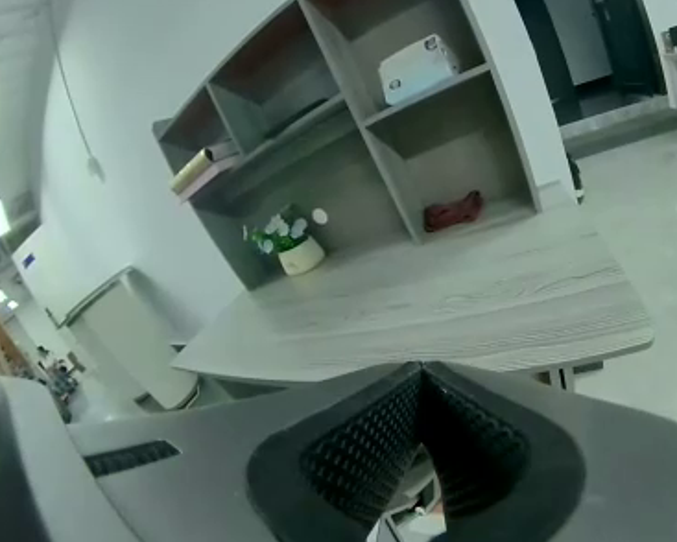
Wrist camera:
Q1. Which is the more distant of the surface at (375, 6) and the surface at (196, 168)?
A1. The surface at (196, 168)

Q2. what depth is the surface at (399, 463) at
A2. 9.8 centimeters

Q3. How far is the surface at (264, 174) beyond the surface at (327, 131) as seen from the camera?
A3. 16.1 centimeters

